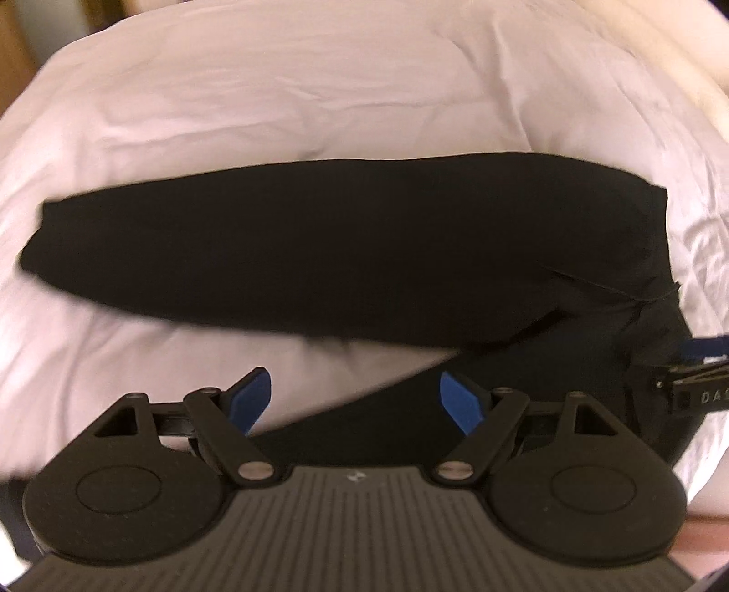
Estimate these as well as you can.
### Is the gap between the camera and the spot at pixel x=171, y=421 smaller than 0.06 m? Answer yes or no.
no

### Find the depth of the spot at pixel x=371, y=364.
0.280 m

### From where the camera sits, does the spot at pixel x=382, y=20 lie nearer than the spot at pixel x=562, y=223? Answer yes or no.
no

